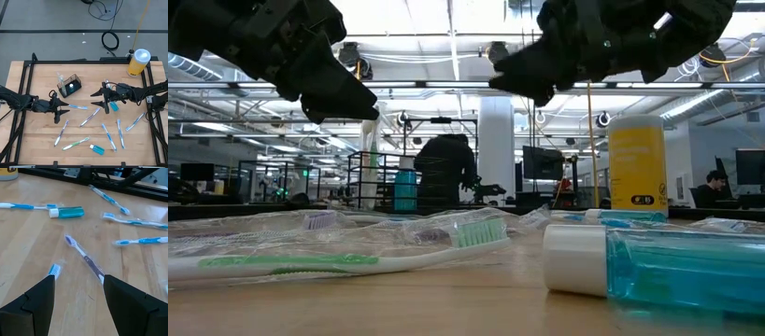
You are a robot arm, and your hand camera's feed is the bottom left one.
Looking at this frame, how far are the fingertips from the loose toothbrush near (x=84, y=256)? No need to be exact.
20 centimetres.

